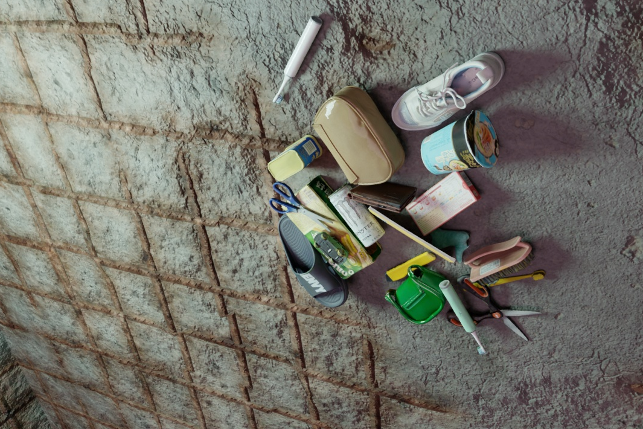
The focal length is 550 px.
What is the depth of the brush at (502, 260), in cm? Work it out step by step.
Edge pixels: (470, 270), (532, 249)
Actual size parallel to the image plane ≈ 13.9 cm
Apparent size = √((532 − 470)² + (270 − 249)²) = 65 px
Depth = focal length × actual size ÷ apparent size = 550 × 13.9 ÷ 65 = 117.6 cm
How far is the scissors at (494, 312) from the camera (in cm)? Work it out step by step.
Edge pixels: (459, 277), (540, 314)
Actual size parallel to the image plane ≈ 20.2 cm
Apparent size = √((540 − 459)² + (314 − 277)²) = 89 px
Depth = focal length × actual size ÷ apparent size = 550 × 20.2 ÷ 89 = 124.8 cm
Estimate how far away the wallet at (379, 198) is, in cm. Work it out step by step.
Edge pixels: (352, 188), (411, 201)
Actual size parallel to the image plane ≈ 13.0 cm
Apparent size = √((411 − 352)² + (201 − 188)²) = 60 px
Depth = focal length × actual size ÷ apparent size = 550 × 13.0 ÷ 60 = 119.2 cm
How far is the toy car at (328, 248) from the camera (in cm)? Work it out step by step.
Edge pixels: (316, 234), (345, 260)
Actual size parallel to the image plane ≈ 9.0 cm
Apparent size = √((345 − 316)² + (260 − 234)²) = 39 px
Depth = focal length × actual size ÷ apparent size = 550 × 9.0 ÷ 39 = 126.9 cm
